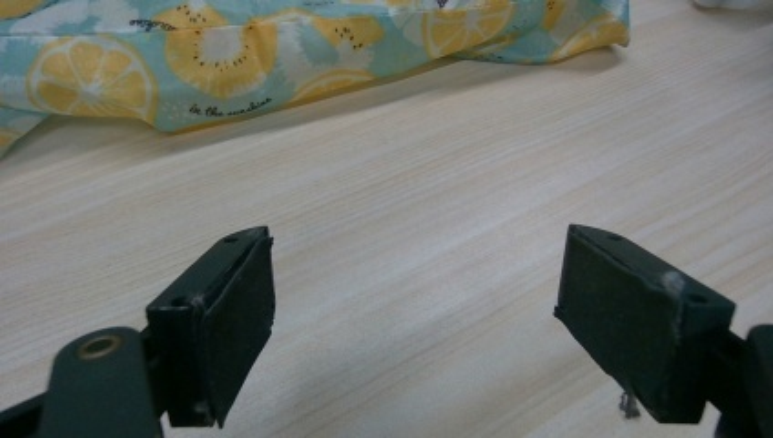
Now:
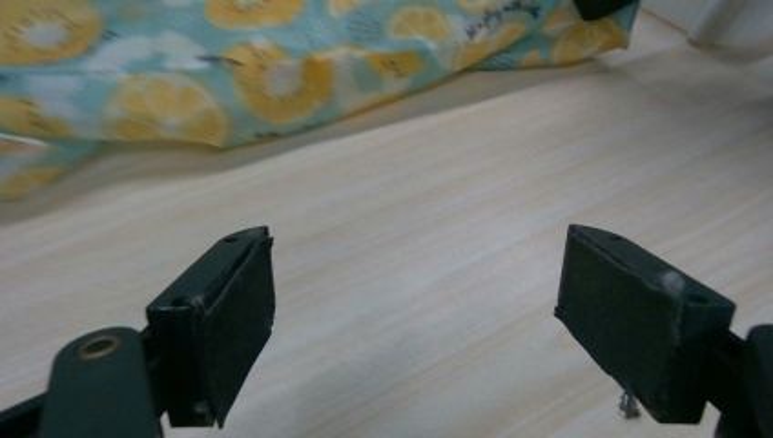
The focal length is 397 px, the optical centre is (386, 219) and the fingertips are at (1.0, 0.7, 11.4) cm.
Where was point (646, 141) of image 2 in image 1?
[648, 112]
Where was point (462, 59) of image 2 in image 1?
[433, 32]
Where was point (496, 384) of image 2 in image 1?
[491, 368]
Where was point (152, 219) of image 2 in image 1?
[123, 202]
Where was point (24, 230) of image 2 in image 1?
out of view
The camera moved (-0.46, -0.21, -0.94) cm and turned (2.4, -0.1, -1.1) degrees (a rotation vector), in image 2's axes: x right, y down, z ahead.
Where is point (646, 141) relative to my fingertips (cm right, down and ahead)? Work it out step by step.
Match in image 1: (648, 112)
Lens distortion: small
Without the rotation = (648, 112) rotated by (-2.4, 0.1, 1.1) degrees = (648, 135)
Disparity in y = 135 − 141 = -6 px, too small to triangulate
Depth ≈ 22.4 cm
Right of the camera = (x − centre x) × depth / focal length = (646 − 386) × 22.4 / 397 = 14.7 cm
Down from the camera = (y − centre y) × depth / focal length = (141 − 219) × 22.4 / 397 = -4.4 cm
From the fingertips = (right, down, depth) − fingertips = (14.7, -4.4, 22.4) − (1.0, 0.7, 11.4) = (13.7, -5.1, 11.0) cm
Between the fingers? no
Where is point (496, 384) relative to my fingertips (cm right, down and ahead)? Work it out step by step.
Match in image 1: (491, 368)
Lens distortion: small
Without the rotation = (491, 368) rotated by (-2.4, 0.1, 1.1) degrees = (490, 389)
Disparity in x = 490 − 496 = -6 px, too small to triangulate
Depth ≈ 13.7 cm
Right of the camera = (x − centre x) × depth / focal length = (496 − 386) × 13.7 / 397 = 3.8 cm
Down from the camera = (y − centre y) × depth / focal length = (384 − 219) × 13.7 / 397 = 5.7 cm
From the fingertips = (right, down, depth) − fingertips = (3.8, 5.7, 13.7) − (1.0, 0.7, 11.4) = (2.8, 5.0, 2.3) cm
Between the fingers? no
